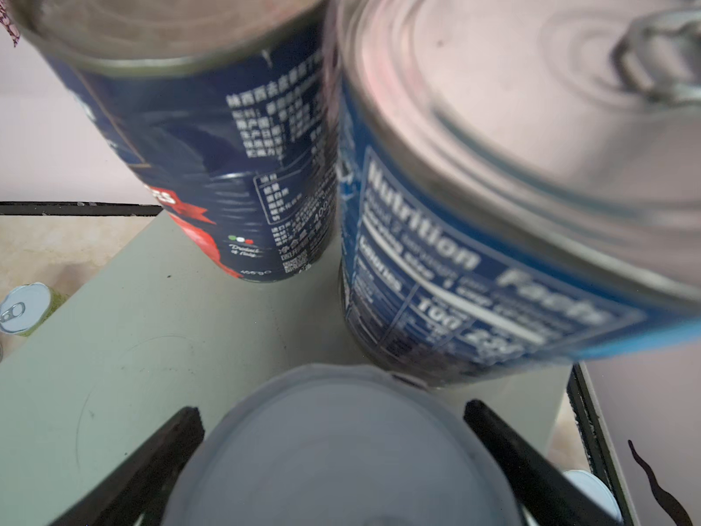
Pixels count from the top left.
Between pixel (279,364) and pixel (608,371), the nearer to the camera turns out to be pixel (279,364).
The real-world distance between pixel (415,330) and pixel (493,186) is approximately 4.1 cm.
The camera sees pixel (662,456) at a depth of 42.4 cm.
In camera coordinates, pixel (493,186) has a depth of 3.5 cm.
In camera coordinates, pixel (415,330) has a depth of 6.9 cm.
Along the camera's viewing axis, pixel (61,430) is 11.6 cm out.
